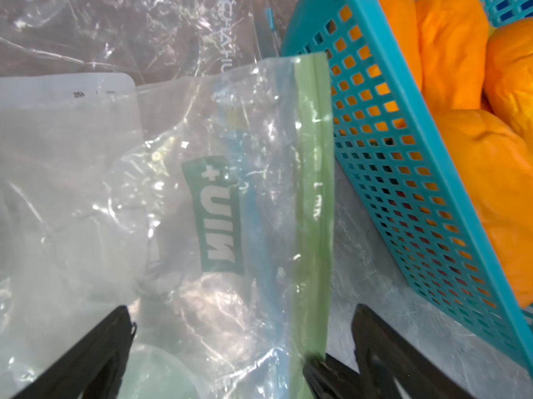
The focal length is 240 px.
(1) How much must you move, and which ways, to put your fingers on the teal basket at (388,152) in inches? Reply in plain English.
Solution: The hand-frame displacement from the fingertips to the teal basket at (388,152) is 3.7 inches right, 1.4 inches up and 3.3 inches forward.
